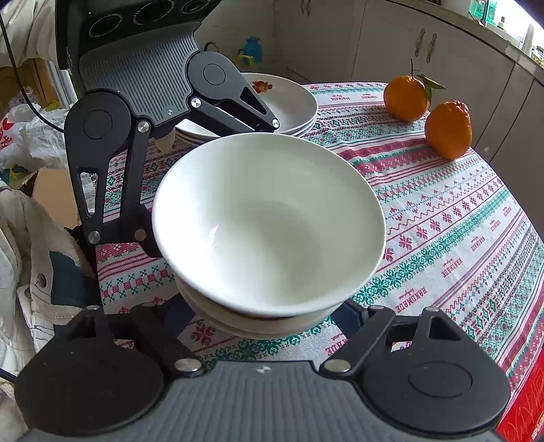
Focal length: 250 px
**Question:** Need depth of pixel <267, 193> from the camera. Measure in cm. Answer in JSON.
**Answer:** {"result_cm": 15.0}

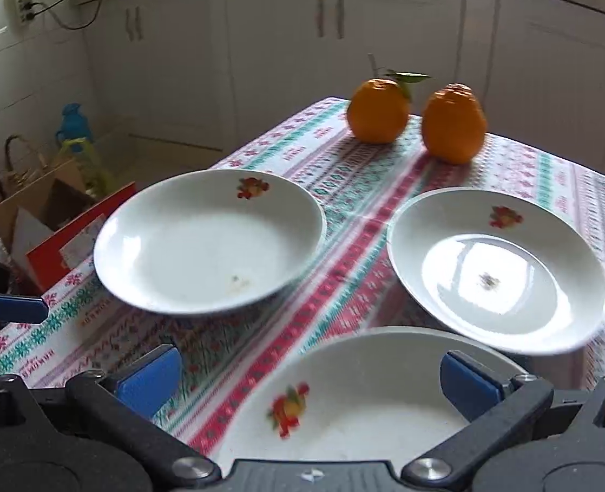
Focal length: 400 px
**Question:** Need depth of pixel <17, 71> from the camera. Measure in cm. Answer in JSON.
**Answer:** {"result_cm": 124.8}

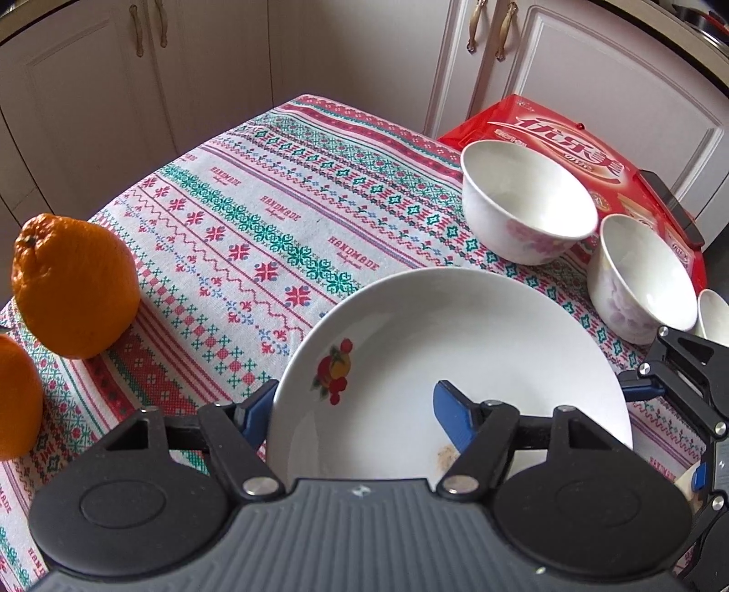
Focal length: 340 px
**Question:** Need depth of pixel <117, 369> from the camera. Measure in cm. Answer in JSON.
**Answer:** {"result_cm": 16.3}

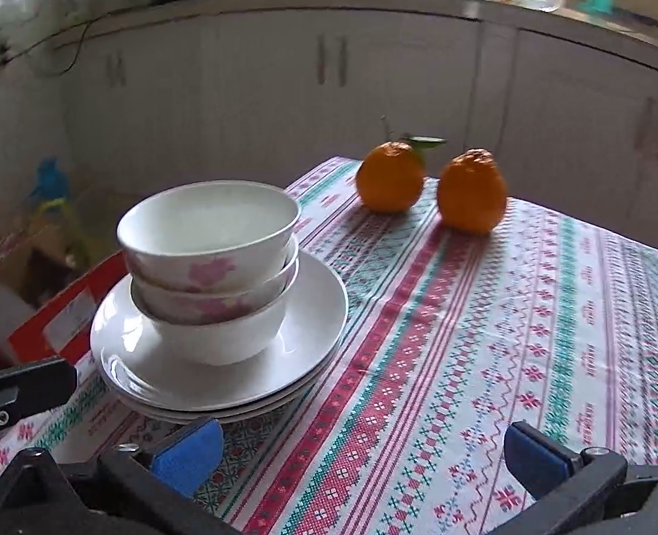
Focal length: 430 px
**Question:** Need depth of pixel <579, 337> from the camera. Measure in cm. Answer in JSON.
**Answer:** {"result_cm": 33.2}

